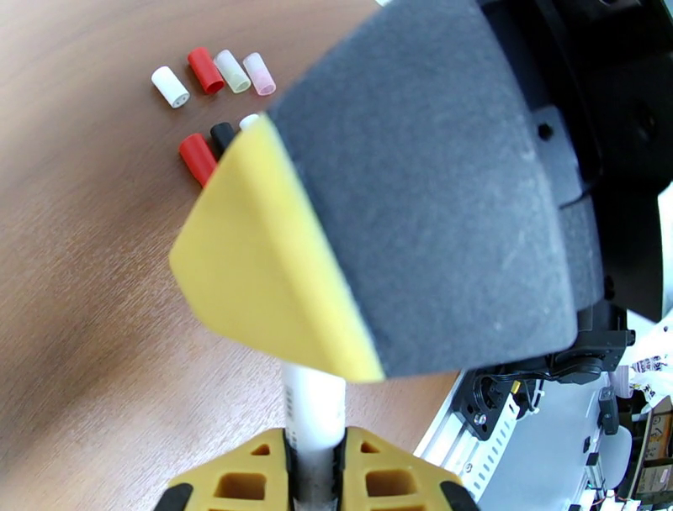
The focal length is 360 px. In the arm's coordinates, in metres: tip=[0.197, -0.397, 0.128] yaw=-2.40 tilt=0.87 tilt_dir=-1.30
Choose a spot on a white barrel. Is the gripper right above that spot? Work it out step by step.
White barrel: pixel (313, 403)
Spot straight below the gripper: (226, 398)
Gap right in the image ≈ -0.014 m, ignoring height (the point only appears right of the landing spot because of the viewpoint)
Gap up in the image ≈ 0.013 m
Image right, in the arm's axes = (cos(yaw), sin(yaw)) = (cos(-2.40), sin(-2.40)) = (-0.737, -0.675)
Image up, in the arm's axes = (-sin(yaw), cos(yaw)) = (0.675, -0.737)
Move = gap right · image right + gap up · image up = -0.014 · (-0.737, -0.675) + 0.013 · (0.675, -0.737) = (0.019, 0.000) m
Goal = tip + move = (0.197, -0.397) + (0.019, 0.000) = (0.216, -0.397) m
Length of the move = √(0.019² + 0.000²) = 0.019 m
Lined up (within 0.02 m)? 0.019 < 0.02, so yes
